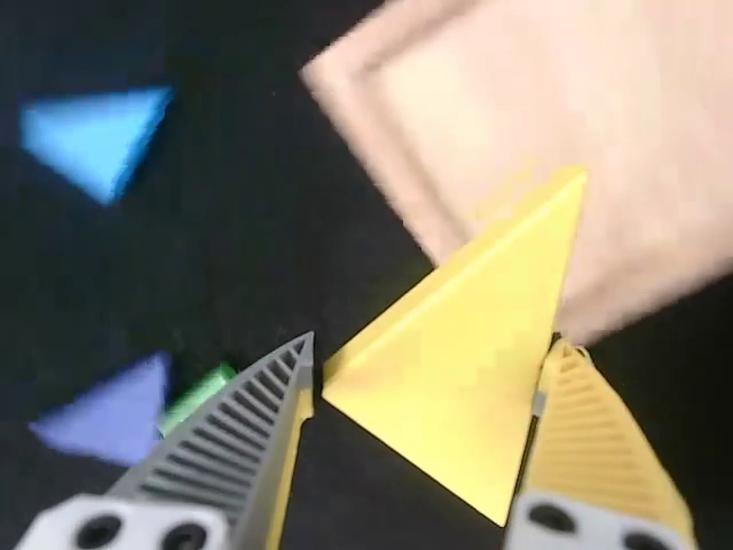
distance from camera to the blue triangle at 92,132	6.3 inches
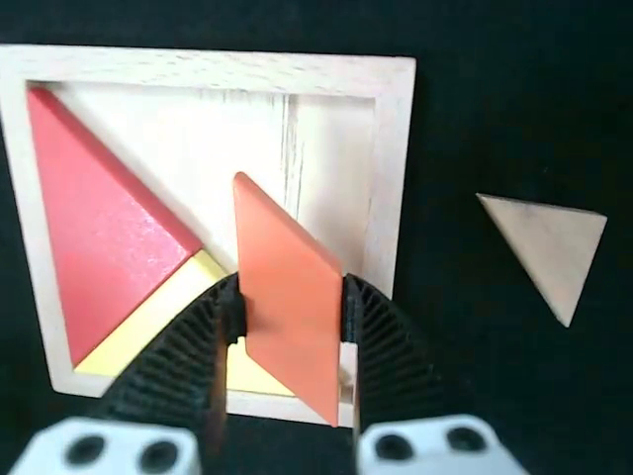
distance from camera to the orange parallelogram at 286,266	4.4 inches
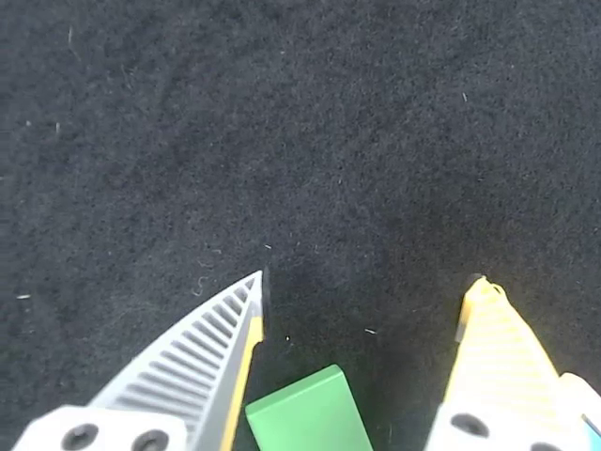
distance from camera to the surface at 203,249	5.7 inches
